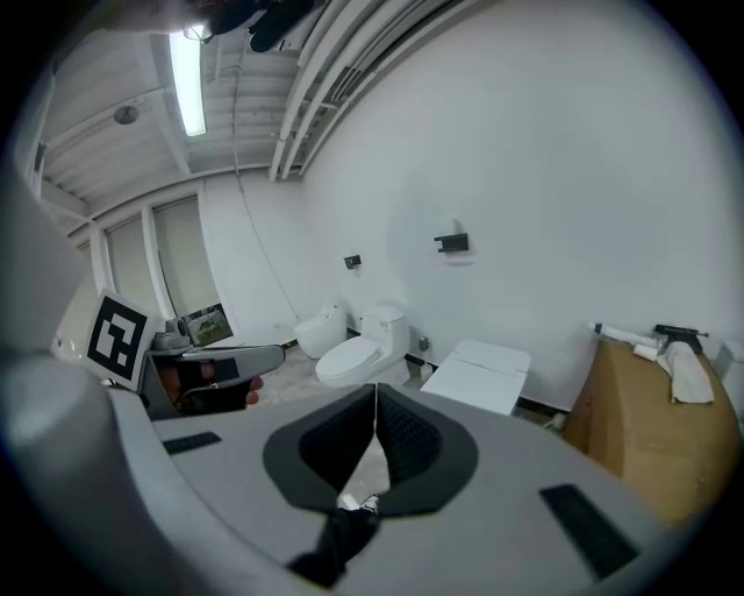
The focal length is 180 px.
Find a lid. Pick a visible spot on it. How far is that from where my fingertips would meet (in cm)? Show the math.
Where the fingertips would meet: at (364, 383), depth ≈ 10.7 cm
Lid: at (357, 353), depth ≈ 121.4 cm
Ahead = object depth - fingertip depth = 121.4 - 10.7 = 110.7 cm
Right of the fingertips ≈ -11.8 cm
Down from the fingertips ≈ 31.8 cm
Distance = √(ahead² + right² + down²) = √(110.7² + (-11.8)² + 31.8²) = 115.8 cm
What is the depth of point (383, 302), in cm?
172.4
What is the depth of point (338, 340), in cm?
212.4
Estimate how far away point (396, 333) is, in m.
1.25
